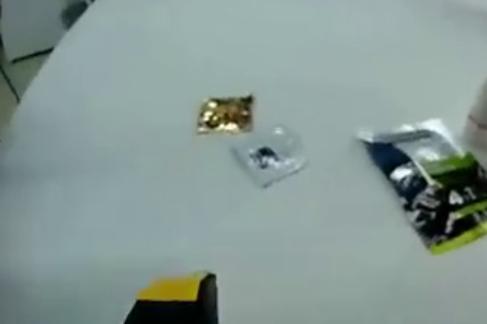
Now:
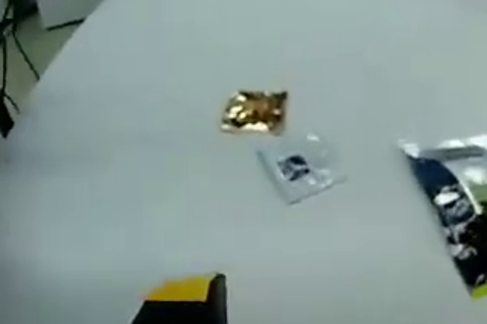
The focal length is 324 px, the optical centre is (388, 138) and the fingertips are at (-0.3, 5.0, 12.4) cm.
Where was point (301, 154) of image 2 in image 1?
[269, 146]
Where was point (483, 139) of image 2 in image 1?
[431, 123]
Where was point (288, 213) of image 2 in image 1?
[260, 196]
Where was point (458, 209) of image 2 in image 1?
[412, 181]
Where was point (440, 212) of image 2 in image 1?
[396, 185]
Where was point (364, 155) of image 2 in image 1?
[326, 143]
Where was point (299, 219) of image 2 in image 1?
[271, 200]
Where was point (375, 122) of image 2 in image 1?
[333, 115]
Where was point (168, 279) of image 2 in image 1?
[158, 277]
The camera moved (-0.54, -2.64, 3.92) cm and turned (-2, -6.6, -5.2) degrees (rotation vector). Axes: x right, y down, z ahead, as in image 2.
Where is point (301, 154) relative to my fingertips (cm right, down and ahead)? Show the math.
Match in image 1: (269, 146)
Lens distortion: small
Without the rotation = (269, 146) rotated by (2, 6.6, 5.2) degrees = (310, 126)
Shift in y = 126 − 154 = -28 px
Pixels from centre = 126 − 138 = -12 px
Depth = (focal length × move down − pixels from centre × move ahead) ÷ shift = (324 × (-2.64) − (-12) × 3.92) ÷ (-28) = (-855.36 − (-47.04)) ÷ (-28) = -808.32 ÷ (-28) = 28.9 cm
Right of the camera ≈ -8.0 cm
Down from the camera ≈ 1.5 cm
Offset = (right, down, depth) − fingertips = (-8.0, 1.5, 28.9) − (-0.3, 5.0, 12.4) = (-7.7, -3.5, 16.5) cm
Between the fingers? no
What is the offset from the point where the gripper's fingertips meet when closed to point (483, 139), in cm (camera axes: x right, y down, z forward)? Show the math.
Match in image 1: (431, 123)
Lens distortion: small
Without the rotation = (431, 123) rotated by (2, 6.6, 5.2) degrees = (472, 117)
Shift in y = 117 − 139 = -22 px
Pixels from centre = 117 − 138 = -21 px
Depth = (focal length × move down − pixels from centre × move ahead) ÷ shift = (324 × (-2.64) − (-21) × 3.92) ÷ (-22) = (-855.36 − (-82.32)) ÷ (-22) = -773.04 ÷ (-22) = 35.1 cm
Right of the camera ≈ 10.6 cm
Down from the camera ≈ 0.1 cm
Offset = (right, down, depth) − fingertips = (10.6, 0.1, 35.1) − (-0.3, 5.0, 12.4) = (10.9, -4.9, 22.7) cm
Between the fingers? no
